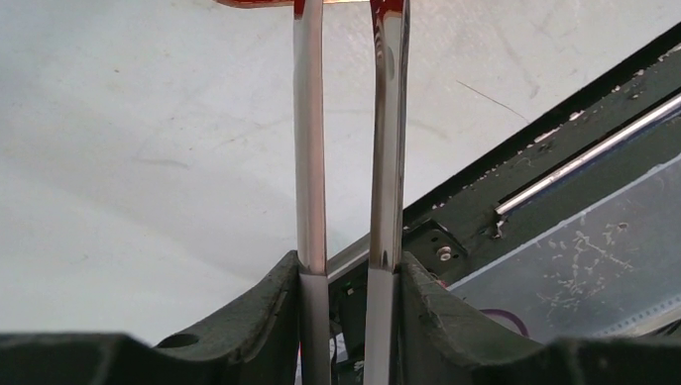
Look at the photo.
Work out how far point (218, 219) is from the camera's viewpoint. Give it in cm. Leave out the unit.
32.0
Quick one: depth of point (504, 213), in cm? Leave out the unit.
37.1
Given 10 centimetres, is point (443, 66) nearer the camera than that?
no
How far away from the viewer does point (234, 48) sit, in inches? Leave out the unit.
9.1
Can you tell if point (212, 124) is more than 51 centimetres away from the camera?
no
